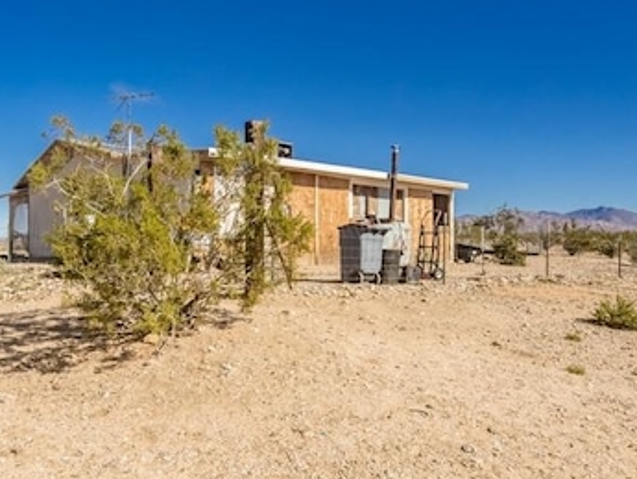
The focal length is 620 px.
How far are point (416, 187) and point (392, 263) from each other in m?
9.08

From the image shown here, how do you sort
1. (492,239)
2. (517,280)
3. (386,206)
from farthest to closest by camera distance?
(492,239) > (386,206) > (517,280)

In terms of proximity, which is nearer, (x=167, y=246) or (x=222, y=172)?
(x=167, y=246)

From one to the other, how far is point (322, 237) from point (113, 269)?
12869mm

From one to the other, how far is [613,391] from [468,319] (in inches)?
133

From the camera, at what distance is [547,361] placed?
24.2 ft

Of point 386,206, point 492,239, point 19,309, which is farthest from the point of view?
point 492,239

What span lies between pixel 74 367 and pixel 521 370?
461 cm

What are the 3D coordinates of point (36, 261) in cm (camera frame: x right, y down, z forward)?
(-888, 72, 1850)

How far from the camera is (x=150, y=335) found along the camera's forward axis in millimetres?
6671

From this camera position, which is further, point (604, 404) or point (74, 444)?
point (604, 404)

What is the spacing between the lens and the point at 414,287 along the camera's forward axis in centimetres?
1315

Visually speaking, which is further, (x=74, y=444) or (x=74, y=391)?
(x=74, y=391)

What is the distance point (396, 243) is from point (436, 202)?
10.0 meters

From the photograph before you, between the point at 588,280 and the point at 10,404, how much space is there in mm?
14873

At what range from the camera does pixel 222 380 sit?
567 centimetres

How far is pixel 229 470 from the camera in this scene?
413 cm

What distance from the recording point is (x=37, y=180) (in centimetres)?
634

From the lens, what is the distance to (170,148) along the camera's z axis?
681 centimetres

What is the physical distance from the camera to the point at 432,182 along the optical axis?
2254 centimetres

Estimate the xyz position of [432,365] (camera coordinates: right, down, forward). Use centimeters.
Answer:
(117, 131, 675)

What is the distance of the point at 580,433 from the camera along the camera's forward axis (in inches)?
201

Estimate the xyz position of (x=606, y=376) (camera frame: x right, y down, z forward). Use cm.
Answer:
(293, 139, 689)
